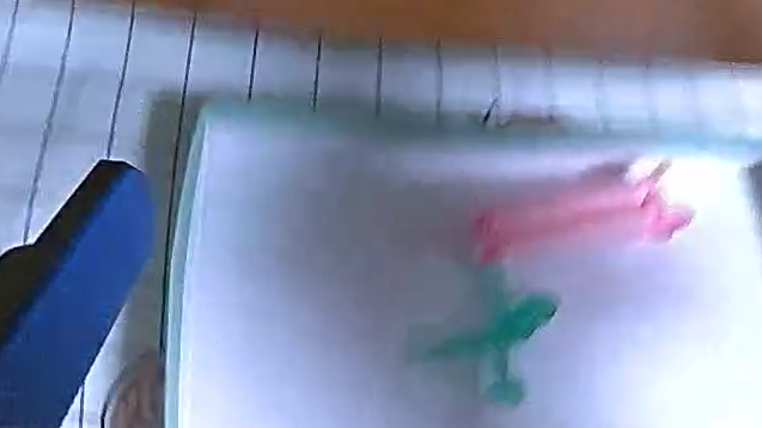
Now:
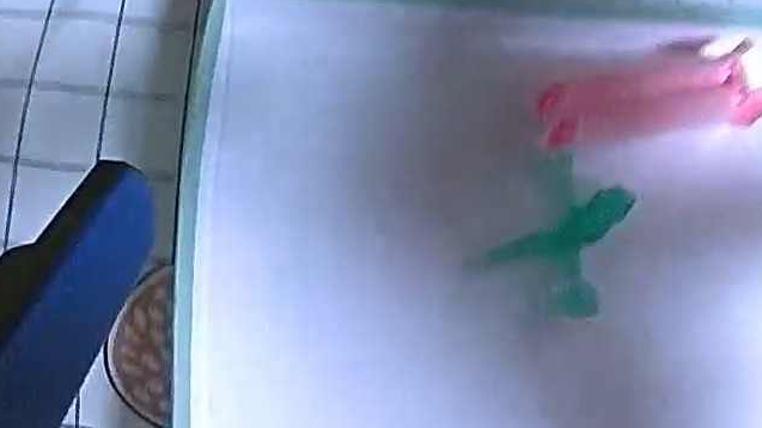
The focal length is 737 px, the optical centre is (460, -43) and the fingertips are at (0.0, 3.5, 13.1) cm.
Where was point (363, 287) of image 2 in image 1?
[322, 377]
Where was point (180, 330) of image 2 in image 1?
[169, 410]
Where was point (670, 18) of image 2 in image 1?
[596, 144]
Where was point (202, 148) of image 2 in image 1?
[187, 259]
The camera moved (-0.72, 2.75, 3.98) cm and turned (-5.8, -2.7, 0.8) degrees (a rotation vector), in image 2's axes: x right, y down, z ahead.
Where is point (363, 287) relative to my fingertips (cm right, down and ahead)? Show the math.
In image 1: (322, 377)
Lens distortion: too large to triangulate
Depth by eye: about 21.8 cm
Right of the camera: about -3.1 cm
Down from the camera: about 10.6 cm
Offset = (right, down, depth) - fingertips = (-3.1, 10.6, 21.8) - (0.0, 3.5, 13.1) = (-3.1, 7.1, 8.7) cm
If I closed now, would that point be between the fingertips? no
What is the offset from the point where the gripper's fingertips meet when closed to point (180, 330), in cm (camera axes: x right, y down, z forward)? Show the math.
In image 1: (169, 410)
Lens distortion: too large to triangulate
Depth by eye: about 17.7 cm
Right of the camera: about -7.9 cm
Down from the camera: about 10.5 cm
Offset = (right, down, depth) - fingertips = (-7.9, 10.5, 17.7) - (0.0, 3.5, 13.1) = (-7.9, 7.0, 4.6) cm
If I closed now, would that point be between the fingertips? no
